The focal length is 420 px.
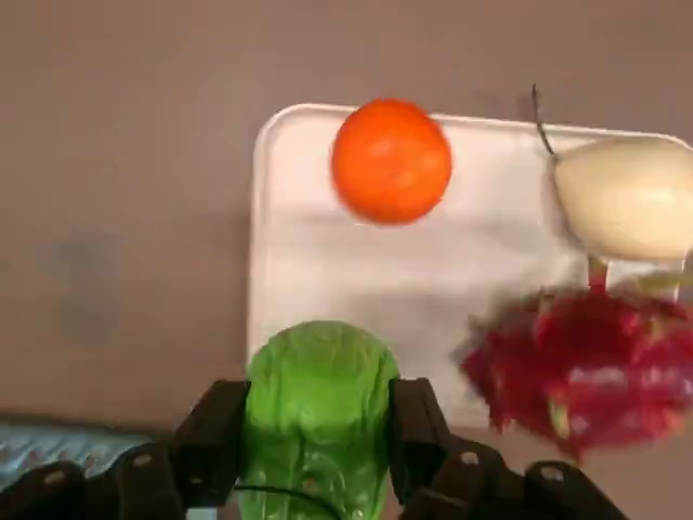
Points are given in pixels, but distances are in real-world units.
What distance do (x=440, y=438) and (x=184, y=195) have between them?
252 millimetres

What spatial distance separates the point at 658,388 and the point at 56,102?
0.414m

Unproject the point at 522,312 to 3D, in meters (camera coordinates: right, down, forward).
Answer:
(0.127, 0.035, 0.308)

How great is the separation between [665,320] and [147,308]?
1.105 feet

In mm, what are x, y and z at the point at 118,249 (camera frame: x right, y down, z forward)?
(-167, -11, 300)

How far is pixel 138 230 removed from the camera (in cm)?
29.8

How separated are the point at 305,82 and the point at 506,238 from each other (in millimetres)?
178

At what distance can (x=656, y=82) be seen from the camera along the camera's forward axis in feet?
0.940

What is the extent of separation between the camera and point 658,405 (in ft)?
0.750

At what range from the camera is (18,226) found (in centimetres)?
29.7

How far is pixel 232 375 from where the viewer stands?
318mm

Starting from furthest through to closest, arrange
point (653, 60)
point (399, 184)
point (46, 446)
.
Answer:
1. point (46, 446)
2. point (653, 60)
3. point (399, 184)

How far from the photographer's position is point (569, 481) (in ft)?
0.293

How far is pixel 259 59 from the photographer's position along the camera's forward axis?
28.0cm

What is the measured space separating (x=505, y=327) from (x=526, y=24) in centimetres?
20.5

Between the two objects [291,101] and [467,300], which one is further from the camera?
[467,300]

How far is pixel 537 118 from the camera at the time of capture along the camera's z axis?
0.282 meters

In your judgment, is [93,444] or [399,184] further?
[93,444]

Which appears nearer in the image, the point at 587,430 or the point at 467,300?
the point at 587,430

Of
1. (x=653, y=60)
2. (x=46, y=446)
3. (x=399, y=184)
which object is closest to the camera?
(x=399, y=184)

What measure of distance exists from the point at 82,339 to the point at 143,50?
21.2cm

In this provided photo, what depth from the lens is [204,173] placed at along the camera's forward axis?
29.2cm

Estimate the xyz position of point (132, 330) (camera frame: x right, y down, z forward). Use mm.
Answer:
(-162, 50, 311)
